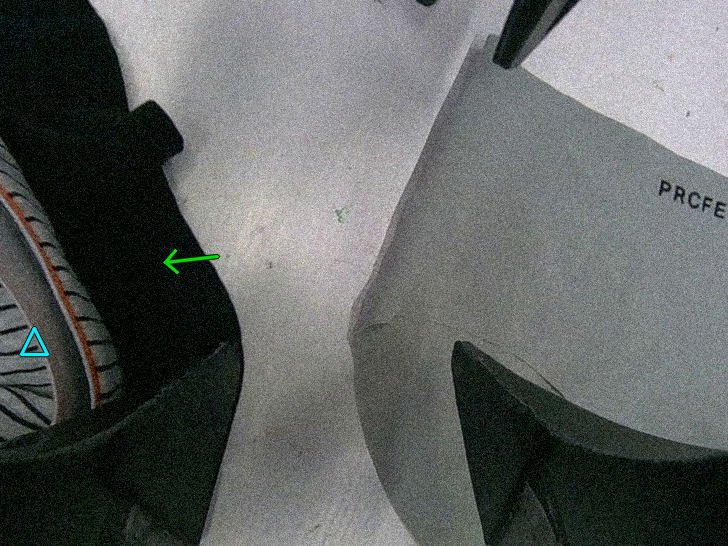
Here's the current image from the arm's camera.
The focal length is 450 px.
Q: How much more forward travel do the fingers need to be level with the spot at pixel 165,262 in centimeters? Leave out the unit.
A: 1.7
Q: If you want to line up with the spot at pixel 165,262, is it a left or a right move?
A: left
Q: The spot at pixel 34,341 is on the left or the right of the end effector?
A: left
